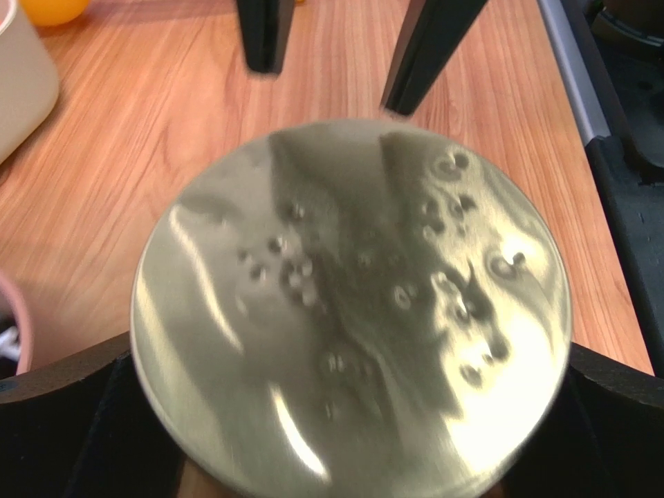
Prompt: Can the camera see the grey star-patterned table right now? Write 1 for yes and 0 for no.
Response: 0

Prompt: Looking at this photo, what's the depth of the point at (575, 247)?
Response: 16.6 centimeters

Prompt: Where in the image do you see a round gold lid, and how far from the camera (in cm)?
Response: (351, 312), 7.6 centimeters

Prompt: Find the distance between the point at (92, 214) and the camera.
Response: 18.1 centimeters

